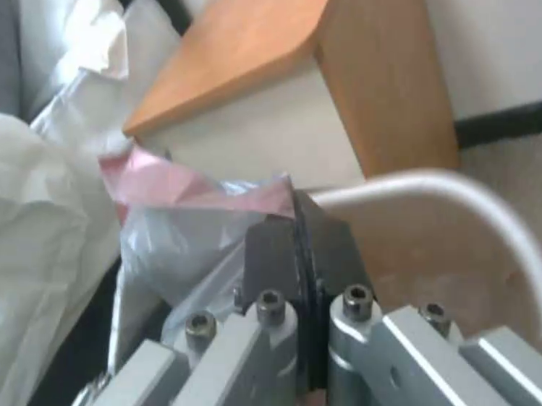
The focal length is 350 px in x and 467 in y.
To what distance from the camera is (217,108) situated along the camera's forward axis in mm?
470

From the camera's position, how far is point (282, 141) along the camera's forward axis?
0.463 meters

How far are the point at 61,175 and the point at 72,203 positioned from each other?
0.035m

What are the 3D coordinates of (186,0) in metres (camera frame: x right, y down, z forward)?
(-0.198, -0.355, 0.811)

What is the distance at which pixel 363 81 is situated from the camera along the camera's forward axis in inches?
16.68

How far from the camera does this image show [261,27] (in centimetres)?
44.3

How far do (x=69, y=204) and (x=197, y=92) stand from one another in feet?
0.795

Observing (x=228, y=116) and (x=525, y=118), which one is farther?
(x=525, y=118)

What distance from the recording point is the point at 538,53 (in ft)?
1.992

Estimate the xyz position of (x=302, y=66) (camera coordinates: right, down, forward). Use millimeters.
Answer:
(33, -110, 376)

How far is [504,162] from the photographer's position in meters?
0.687

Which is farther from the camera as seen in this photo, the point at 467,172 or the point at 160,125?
the point at 467,172

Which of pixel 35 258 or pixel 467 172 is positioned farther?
pixel 467 172

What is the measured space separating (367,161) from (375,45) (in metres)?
0.119

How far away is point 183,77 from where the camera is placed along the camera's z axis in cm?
55.1

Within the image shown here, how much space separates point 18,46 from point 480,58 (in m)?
0.889

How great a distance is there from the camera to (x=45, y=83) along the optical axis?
0.688 metres
